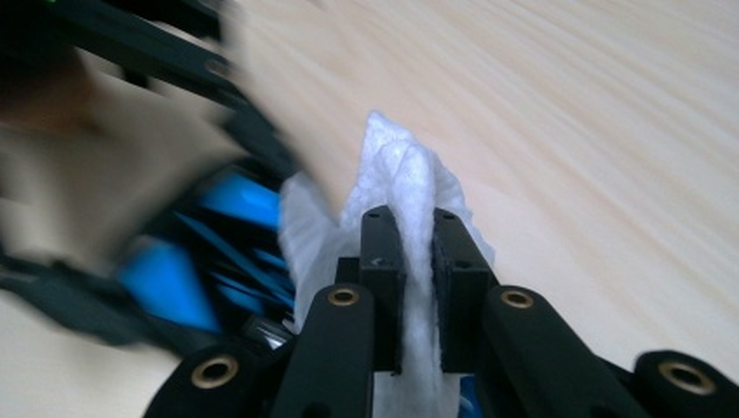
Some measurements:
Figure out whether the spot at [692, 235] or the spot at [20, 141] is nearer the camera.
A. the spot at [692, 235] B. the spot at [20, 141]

A. the spot at [692, 235]

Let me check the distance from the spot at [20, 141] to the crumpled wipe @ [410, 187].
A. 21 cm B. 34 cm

A. 21 cm

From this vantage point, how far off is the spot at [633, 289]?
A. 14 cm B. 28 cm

A. 14 cm

